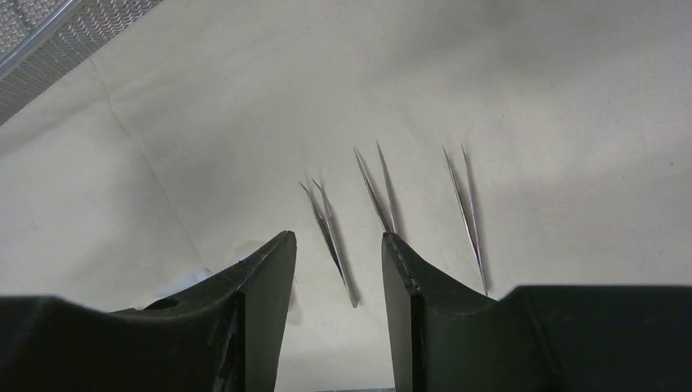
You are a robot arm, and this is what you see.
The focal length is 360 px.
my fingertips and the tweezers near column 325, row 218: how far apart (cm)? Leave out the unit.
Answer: 13.5
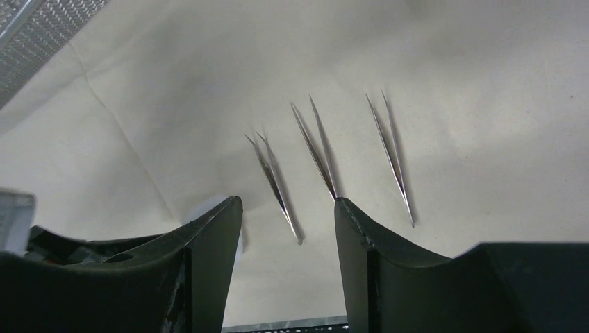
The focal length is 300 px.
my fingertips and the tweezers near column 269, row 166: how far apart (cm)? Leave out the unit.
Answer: 13.4
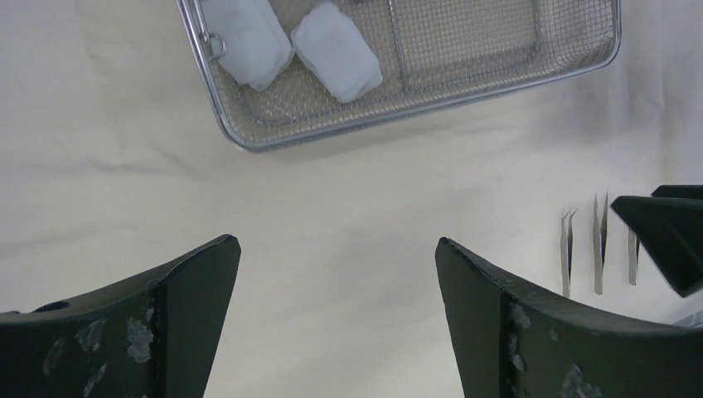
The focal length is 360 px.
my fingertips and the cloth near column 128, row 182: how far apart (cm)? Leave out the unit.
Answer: 22.3
